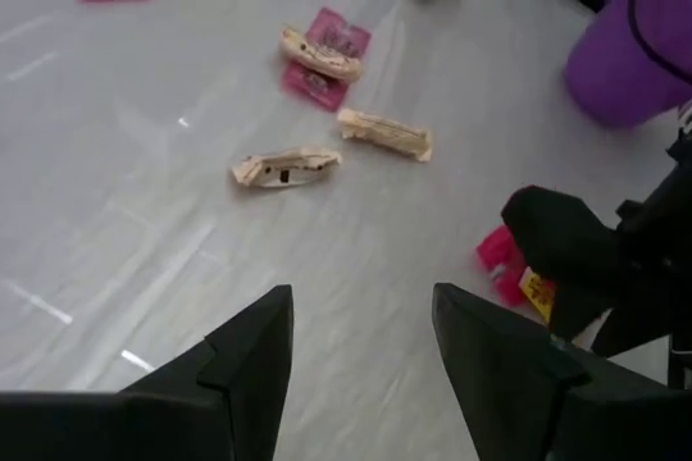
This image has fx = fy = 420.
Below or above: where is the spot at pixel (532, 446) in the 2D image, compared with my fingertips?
The spot at pixel (532, 446) appears below the fingertips in the 2D image.

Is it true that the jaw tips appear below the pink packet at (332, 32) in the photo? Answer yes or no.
Yes.

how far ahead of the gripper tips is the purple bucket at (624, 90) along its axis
33.6 centimetres from the fingertips.

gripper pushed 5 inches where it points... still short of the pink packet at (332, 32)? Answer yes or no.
yes

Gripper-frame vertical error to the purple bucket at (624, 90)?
The gripper should go 5.1 centimetres up.

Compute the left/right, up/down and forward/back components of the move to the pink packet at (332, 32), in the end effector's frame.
It's 0.2 centimetres left, 10.0 centimetres up and 32.3 centimetres forward in the gripper's frame.

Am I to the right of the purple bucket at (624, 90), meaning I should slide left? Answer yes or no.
no

